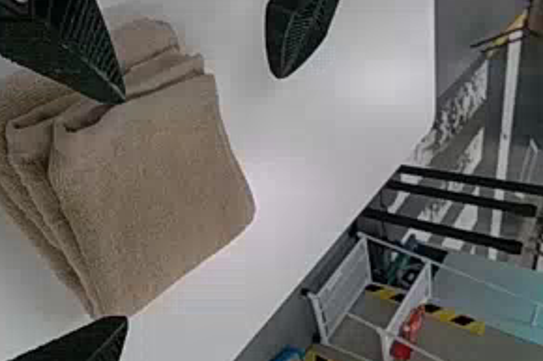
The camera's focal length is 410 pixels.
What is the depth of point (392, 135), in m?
0.738
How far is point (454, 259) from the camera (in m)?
2.707
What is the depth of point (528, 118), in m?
6.324
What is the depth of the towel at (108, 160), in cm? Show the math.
True size ≈ 18.1 cm
Edges: (21, 227), (213, 81)
Size in the image = sqrt((213 - 21)^2 + (227 - 81)^2) = 241 px
Distance from the camera = focal length * true size / size in the image = 410 * 18.1 / 241 = 30.8 cm
